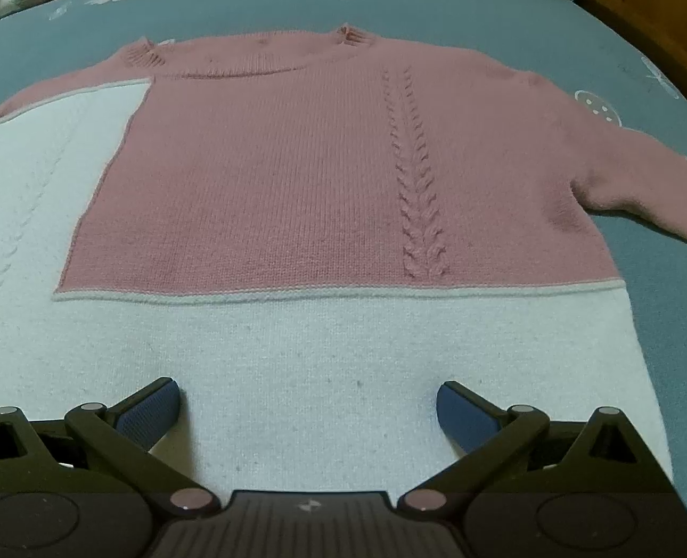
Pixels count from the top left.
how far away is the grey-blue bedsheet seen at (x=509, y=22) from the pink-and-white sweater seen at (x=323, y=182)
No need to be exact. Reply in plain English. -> I get 0.43 meters.
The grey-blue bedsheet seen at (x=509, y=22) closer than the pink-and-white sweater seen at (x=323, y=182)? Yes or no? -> no
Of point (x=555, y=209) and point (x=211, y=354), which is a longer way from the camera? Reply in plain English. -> Point (x=555, y=209) is the more distant one.
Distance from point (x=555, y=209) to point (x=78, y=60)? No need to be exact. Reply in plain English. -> 0.45 meters
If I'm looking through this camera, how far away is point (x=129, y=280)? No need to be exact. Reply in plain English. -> 0.16 meters, roughly.
